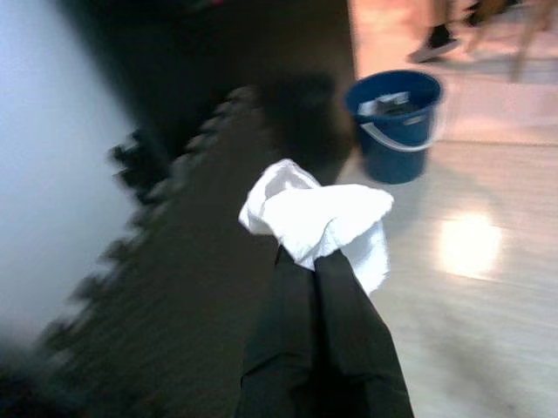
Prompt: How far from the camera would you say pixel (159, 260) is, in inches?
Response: 18.2

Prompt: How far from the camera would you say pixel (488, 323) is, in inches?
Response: 32.3

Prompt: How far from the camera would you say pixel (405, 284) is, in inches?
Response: 36.3

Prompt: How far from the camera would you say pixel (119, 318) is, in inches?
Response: 16.1

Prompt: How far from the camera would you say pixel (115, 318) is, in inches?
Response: 15.9

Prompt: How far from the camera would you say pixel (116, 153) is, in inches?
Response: 23.4

